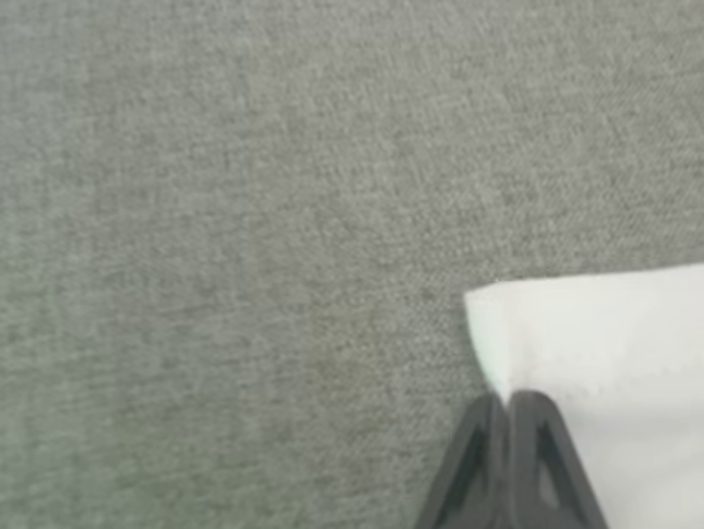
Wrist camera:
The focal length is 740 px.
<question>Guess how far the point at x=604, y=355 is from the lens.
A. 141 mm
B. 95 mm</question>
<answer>B</answer>
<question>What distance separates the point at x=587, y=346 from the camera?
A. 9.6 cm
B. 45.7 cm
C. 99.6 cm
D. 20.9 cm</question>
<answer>A</answer>
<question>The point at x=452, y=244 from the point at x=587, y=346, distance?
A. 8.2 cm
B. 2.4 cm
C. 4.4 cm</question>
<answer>B</answer>
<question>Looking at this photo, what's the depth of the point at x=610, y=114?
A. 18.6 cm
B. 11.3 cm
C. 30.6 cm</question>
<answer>B</answer>
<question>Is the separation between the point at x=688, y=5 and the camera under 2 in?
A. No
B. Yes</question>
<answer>A</answer>
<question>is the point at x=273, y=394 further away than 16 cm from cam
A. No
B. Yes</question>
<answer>A</answer>
